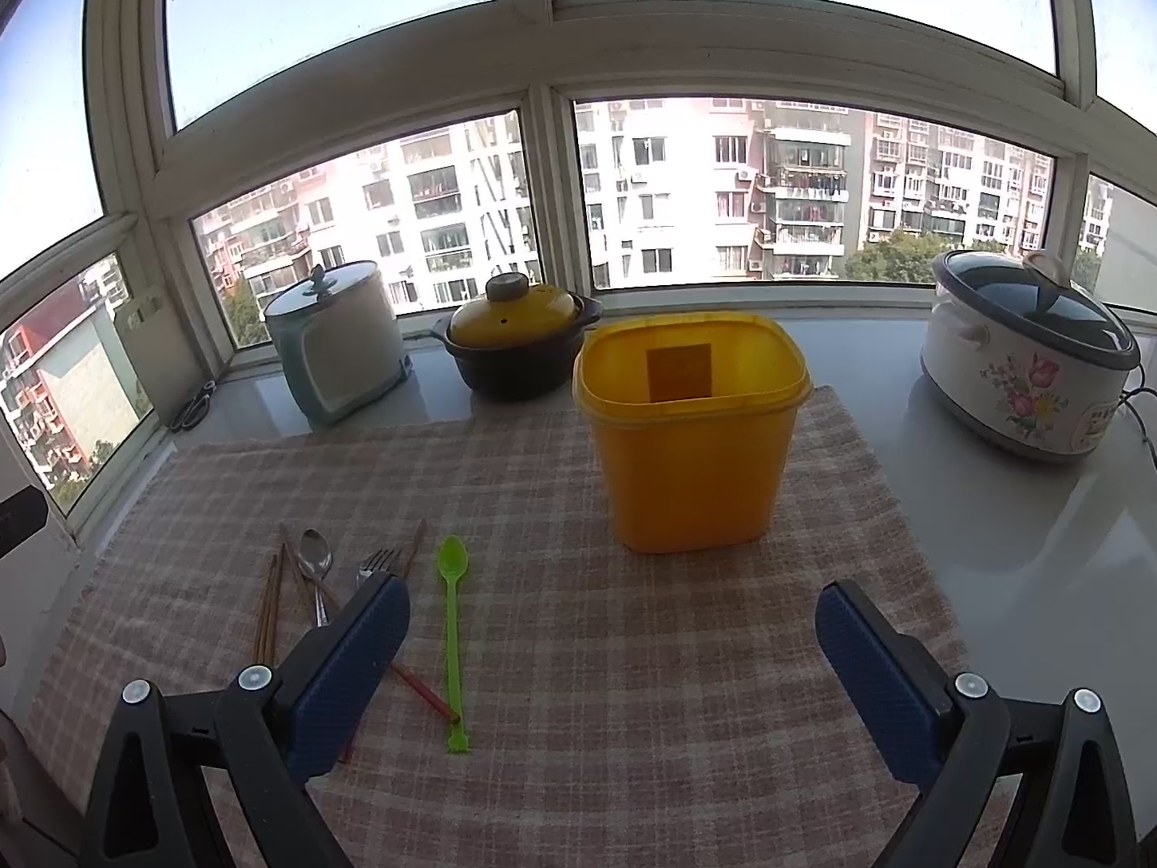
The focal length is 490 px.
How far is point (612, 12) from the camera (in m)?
0.438
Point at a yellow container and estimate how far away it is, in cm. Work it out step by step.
Position in the image: (642, 373)
Edge pixels: (682, 314), (715, 546)
Apparent size = sqrt((715 - 682)^2 + (546 - 314)^2) = 234 px
True size ≈ 17.1 cm
Depth = focal length * true size / apparent size = 490 * 17.1 / 234 = 35.8 cm
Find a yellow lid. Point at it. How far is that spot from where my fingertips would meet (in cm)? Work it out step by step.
Where the fingertips would meet: pixel (613, 569), depth ≈ 12.9 cm
Yellow lid: pixel (517, 311), depth ≈ 50.3 cm
Ahead = object depth - fingertip depth = 50.3 - 12.9 = 37.4 cm
Right of the fingertips ≈ -9.8 cm
Down from the fingertips ≈ -16.5 cm
Straight-line distance = sqrt(ahead^2 + right^2 + down^2) = sqrt(37.4^2 + (-9.8)^2 + (-16.5)^2) = 42.0 cm
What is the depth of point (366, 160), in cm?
56.6
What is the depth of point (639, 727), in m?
0.255
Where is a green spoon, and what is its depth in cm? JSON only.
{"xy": [451, 560], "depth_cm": 36.2}
